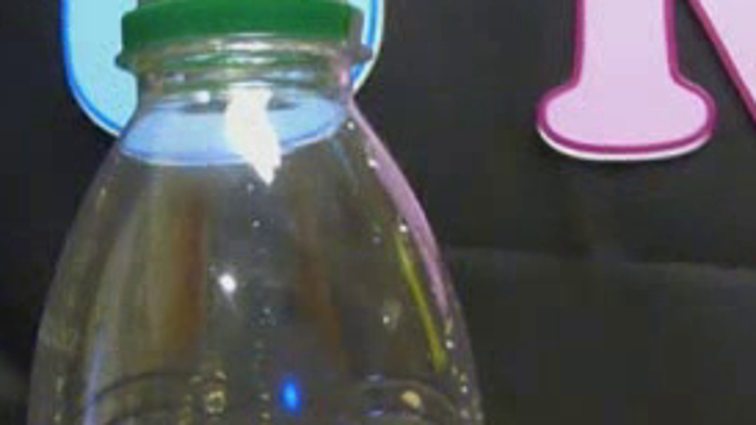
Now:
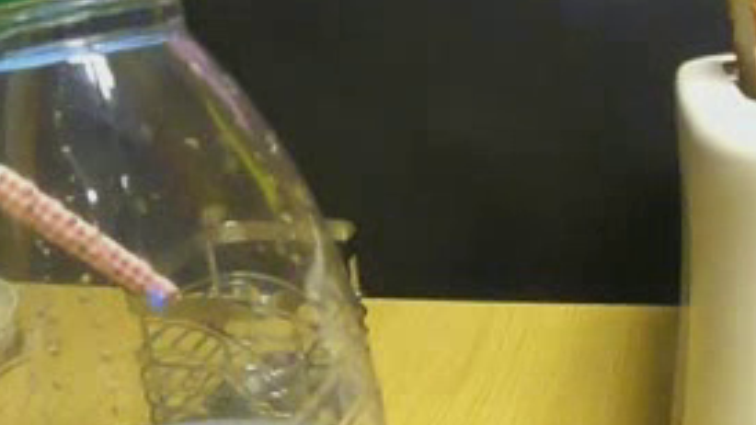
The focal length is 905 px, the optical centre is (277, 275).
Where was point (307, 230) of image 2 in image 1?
moved
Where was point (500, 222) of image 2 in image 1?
out of view
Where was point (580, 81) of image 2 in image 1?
out of view
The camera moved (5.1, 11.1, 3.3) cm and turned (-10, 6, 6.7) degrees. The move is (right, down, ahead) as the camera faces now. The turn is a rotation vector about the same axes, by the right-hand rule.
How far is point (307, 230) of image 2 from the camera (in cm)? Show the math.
Match in image 1: it moved, so can't triangulate
Estimated depth ≈ 10.7 cm
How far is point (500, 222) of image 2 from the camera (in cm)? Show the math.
Match in image 1: out of view, so can't triangulate
Estimated depth ≈ 55.7 cm
